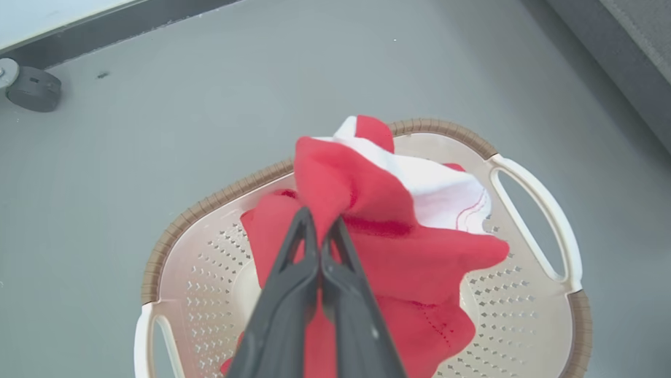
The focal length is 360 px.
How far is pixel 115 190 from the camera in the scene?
1.467 feet

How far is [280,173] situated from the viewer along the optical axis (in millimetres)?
308

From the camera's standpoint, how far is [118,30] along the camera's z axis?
50.9 centimetres

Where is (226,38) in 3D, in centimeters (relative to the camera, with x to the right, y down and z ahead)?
(-16.3, -22.4, 53.1)

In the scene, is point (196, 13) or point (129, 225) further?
point (196, 13)

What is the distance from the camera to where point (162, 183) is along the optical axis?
1.486ft

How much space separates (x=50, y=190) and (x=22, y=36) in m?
0.218

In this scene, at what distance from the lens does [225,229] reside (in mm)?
323

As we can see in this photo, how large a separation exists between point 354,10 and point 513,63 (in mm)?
245

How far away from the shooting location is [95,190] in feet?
1.463

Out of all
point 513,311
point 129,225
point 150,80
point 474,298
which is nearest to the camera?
point 513,311

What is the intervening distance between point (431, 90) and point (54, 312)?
0.562m

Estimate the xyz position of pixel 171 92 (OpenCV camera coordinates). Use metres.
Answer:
(-0.233, -0.137, 0.498)

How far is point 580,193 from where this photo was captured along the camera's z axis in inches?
18.38

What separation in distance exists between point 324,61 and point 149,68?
25.7cm

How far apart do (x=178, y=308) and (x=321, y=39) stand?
1.390 ft

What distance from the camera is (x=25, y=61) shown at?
48.0cm

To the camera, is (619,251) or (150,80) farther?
(150,80)

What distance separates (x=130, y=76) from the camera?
505mm

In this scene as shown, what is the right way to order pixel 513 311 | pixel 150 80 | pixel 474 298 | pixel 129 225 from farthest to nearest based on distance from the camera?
pixel 150 80, pixel 129 225, pixel 474 298, pixel 513 311

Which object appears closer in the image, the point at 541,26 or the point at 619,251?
the point at 619,251

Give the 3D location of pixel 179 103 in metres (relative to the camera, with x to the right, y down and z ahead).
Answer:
(-0.218, -0.119, 0.492)

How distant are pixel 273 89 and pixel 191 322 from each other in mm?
335
